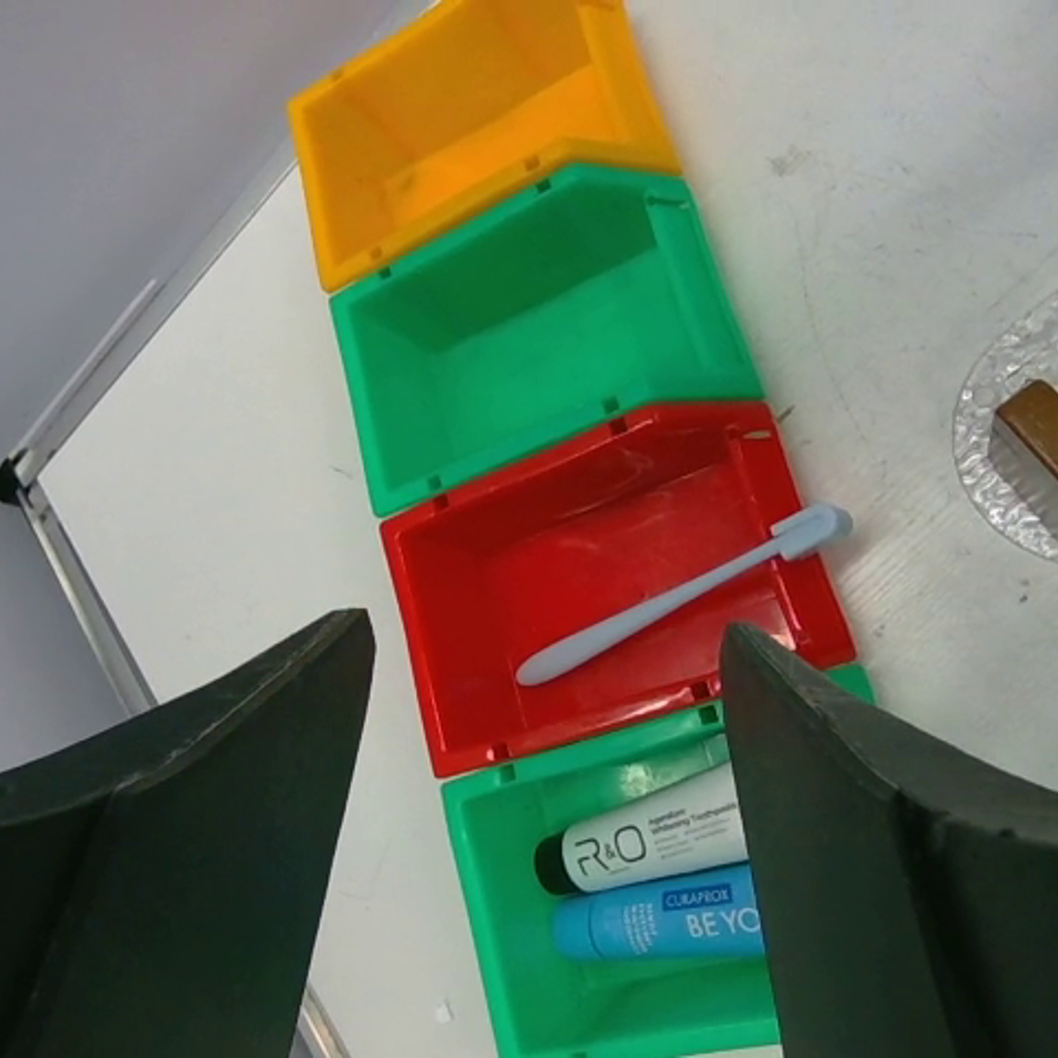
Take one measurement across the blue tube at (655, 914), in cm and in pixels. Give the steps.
Real span ≈ 2.9 cm
Opposite edges: (651, 883), (661, 955)
Span in pixels = √((661 - 651)² + (955 - 883)²) = 73 px
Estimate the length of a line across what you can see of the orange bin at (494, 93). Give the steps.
Real span ≈ 18.0 cm
Opposite edges: (304, 175), (640, 60)
Span in pixels = √((640 - 304)² + (175 - 60)²) = 355 px
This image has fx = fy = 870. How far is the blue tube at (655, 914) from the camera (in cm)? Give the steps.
Distance = focal length × real span / span in pixels = 870 × 2.9 / 73 = 34.6 cm
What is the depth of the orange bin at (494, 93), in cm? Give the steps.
Distance = focal length × real span / span in pixels = 870 × 18.0 / 355 = 44.1 cm
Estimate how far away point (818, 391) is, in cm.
40.7
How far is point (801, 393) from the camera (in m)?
0.410
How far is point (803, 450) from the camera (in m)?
0.406
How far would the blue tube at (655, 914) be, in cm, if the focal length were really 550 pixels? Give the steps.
Distance = focal length × real span / span in pixels = 550 × 2.9 / 73 = 21.8 cm
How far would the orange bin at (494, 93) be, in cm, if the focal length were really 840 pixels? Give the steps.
Distance = focal length × real span / span in pixels = 840 × 18.0 / 355 = 42.6 cm
